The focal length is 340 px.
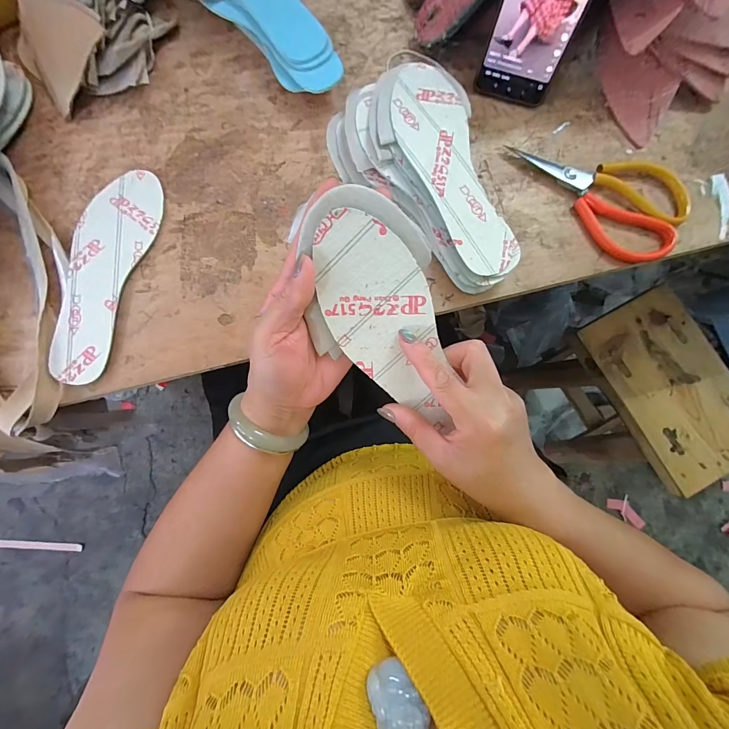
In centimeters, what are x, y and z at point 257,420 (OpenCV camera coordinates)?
(-8.5, 4.4, 27.3)

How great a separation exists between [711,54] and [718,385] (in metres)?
0.50

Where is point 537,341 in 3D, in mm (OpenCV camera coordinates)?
(457, -61, 909)

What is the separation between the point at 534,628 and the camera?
0.562ft

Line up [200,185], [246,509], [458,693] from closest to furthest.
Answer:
[458,693], [246,509], [200,185]

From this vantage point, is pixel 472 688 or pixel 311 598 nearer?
pixel 472 688

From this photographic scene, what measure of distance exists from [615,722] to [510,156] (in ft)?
1.44

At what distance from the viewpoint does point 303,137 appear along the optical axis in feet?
1.23

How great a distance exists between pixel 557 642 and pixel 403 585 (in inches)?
3.27

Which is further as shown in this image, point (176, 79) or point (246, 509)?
point (176, 79)

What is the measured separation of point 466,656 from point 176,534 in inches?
9.20

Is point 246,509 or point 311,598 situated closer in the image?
point 311,598

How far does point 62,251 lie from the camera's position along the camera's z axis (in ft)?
1.14

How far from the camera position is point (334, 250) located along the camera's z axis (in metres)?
0.22

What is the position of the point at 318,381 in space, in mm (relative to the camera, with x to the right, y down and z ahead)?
(-35, 13, 263)

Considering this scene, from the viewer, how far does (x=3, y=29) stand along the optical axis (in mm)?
392

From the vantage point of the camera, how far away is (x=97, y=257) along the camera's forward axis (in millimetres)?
348

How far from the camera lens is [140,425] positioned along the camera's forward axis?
1023 millimetres

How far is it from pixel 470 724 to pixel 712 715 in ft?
0.34

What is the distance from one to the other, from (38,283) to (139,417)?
81.5 centimetres

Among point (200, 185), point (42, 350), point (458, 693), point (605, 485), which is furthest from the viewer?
point (605, 485)

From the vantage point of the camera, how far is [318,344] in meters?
0.25

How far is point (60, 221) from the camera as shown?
1.174 feet
